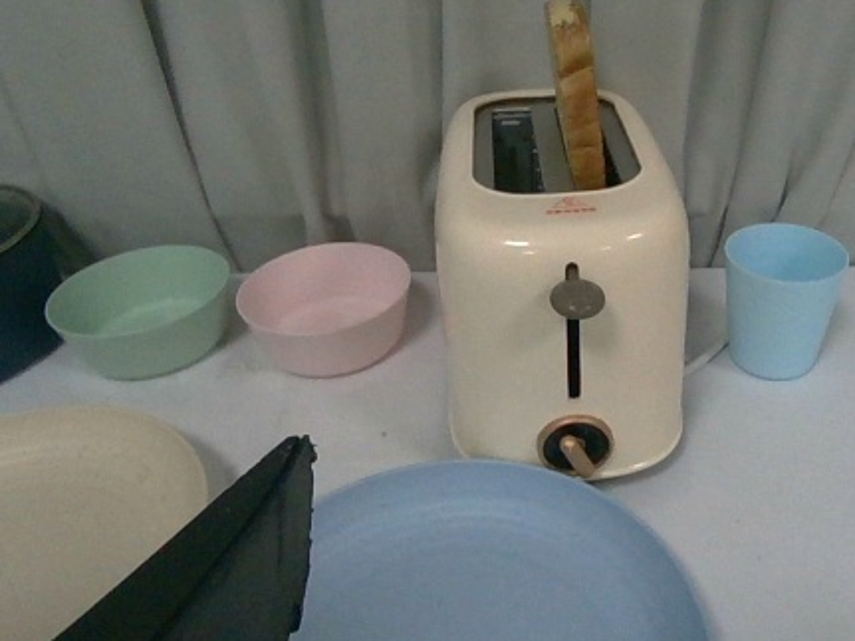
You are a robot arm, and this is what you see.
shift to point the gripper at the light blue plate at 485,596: Left by 1.4 inches, then down by 9.9 inches
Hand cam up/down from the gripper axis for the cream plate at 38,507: Down
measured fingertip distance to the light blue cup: 15.5 inches
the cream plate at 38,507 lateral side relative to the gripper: Left
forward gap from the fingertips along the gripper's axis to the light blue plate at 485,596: 6.6 inches
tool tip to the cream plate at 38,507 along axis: 8.9 inches
